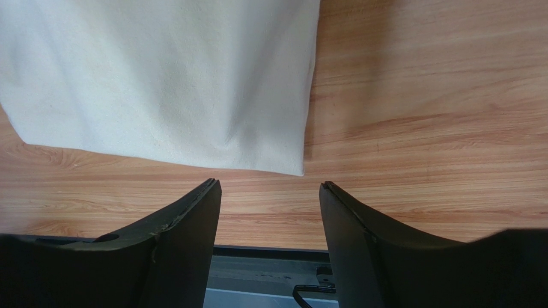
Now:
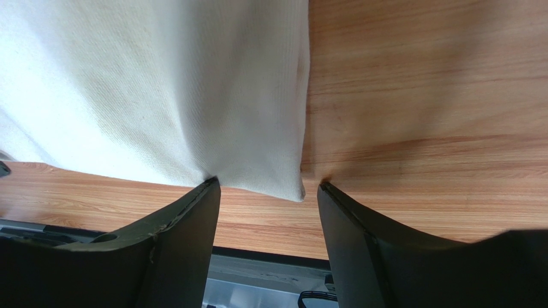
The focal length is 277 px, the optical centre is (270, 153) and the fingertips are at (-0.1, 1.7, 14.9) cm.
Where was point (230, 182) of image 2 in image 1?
[247, 162]
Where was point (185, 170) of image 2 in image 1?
[212, 149]
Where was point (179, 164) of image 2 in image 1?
[208, 143]
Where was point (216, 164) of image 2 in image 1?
[240, 141]
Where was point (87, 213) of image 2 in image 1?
[93, 216]
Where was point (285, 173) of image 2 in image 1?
[291, 153]
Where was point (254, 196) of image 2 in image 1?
[260, 181]
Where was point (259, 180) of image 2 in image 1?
[271, 160]
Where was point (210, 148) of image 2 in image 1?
[238, 126]
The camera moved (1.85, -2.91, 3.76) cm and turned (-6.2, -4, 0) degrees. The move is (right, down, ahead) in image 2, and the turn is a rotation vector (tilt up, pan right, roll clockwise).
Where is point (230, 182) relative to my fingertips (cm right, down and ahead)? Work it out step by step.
Same point in image 1: (247, 162)
Lens distortion: small
Corrected for the turn = (247, 162) rotated by (6.2, 4, 0) degrees = (266, 132)
Parallax in y = 132 − 182 = -50 px
Pixels from centre = 132 − 153 = -21 px
Depth = (focal length × move down − pixels from centre × move ahead) ÷ parallax = (277 × (-2.91) − (-21) × 3.76) ÷ (-50) = (-806.07 − (-78.96)) ÷ (-50) = -727.11 ÷ (-50) = 14.5 cm
Right of the camera = (x − centre x) × depth ÷ focal length = (230 − 270) × 14.5 ÷ 277 = -2.1 cm
Down from the camera = (y − centre y) × depth ÷ focal length = (182 − 153) × 14.5 ÷ 277 = 1.5 cm
From the fingertips = (right, down, depth) − fingertips = (-2.1, 1.5, 14.5) − (-0.1, 1.7, 14.9) = (-2.0, -0.2, -0.4) cm
Between the fingers? maybe
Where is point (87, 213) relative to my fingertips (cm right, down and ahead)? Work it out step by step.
Same point in image 1: (93, 216)
Lens distortion: small
Corrected for the turn = (93, 216) rotated by (6.2, 4, 0) degrees = (122, 183)
Parallax in x = 122 − 87 = 35 px
Pixels from centre = 122 − 270 = -148 px
Depth = (focal length × move right − pixels from centre × move ahead) ÷ parallax = (277 × 1.85 − (-148) × 3.76) ÷ 35 = (512.45 − (-556.48)) ÷ 35 = 1068.93 ÷ 35 = 30.5 cm
Right of the camera ≈ -20.3 cm
Down from the camera ≈ 6.8 cm
From the fingertips = (right, down, depth) − fingertips = (-20.3, 6.8, 30.5) − (-0.1, 1.7, 14.9) = (-20.2, 5.1, 15.6) cm
Between the fingers? no
